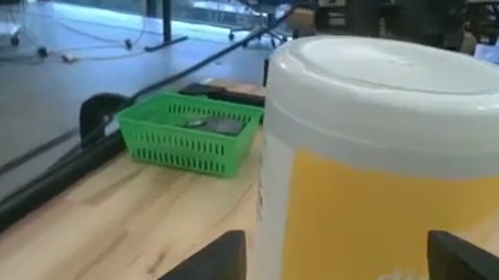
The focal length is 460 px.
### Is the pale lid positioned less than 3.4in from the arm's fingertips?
Yes

